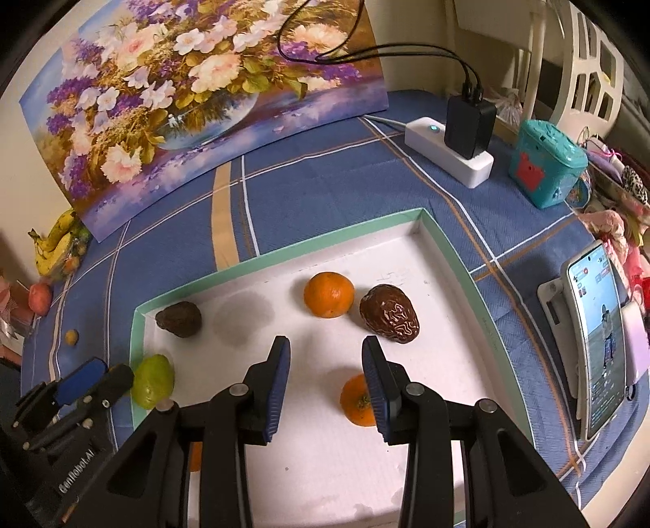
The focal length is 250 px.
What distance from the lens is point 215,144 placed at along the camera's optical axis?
30.9 centimetres

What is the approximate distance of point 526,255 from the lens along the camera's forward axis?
0.180 metres

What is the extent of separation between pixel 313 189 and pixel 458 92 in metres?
0.415

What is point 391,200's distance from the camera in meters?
0.235

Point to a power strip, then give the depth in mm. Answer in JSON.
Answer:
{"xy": [449, 156], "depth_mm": 231}

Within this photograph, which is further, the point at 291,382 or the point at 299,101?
the point at 299,101

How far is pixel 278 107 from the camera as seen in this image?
0.297 metres

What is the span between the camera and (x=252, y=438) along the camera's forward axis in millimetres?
62

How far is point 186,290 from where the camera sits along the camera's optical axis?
20.2 cm

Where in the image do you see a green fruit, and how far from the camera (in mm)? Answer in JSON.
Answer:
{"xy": [153, 380], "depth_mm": 159}

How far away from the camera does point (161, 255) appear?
0.262m

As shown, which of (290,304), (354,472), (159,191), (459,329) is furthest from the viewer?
(159,191)

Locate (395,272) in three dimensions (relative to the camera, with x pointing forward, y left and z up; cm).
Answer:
(19.9, -5.9, 0.5)

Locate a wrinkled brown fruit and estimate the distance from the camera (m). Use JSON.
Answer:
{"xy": [390, 314], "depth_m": 0.155}

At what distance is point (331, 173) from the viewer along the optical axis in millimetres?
270

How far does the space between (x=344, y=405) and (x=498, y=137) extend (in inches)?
16.64

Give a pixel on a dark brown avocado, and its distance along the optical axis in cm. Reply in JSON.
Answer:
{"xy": [179, 319], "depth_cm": 18.7}

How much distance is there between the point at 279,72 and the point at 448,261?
330 mm

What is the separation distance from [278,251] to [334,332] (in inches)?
3.04

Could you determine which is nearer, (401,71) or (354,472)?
(354,472)

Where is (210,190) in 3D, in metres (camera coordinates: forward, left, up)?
(0.303, 0.156, 0.122)
